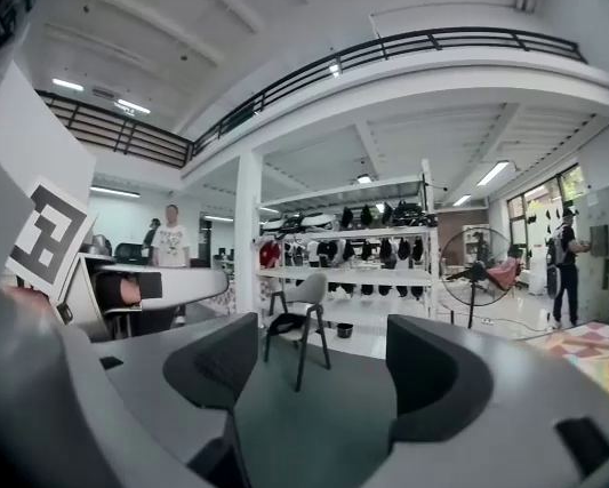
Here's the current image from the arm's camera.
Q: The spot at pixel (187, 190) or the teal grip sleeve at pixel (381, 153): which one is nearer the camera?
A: This photo doesn't show any teal grip sleeve.
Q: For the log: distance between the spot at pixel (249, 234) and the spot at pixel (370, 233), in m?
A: 1.46 metres.
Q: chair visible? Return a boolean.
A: True
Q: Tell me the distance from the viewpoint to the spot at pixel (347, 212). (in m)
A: 2.07 metres.
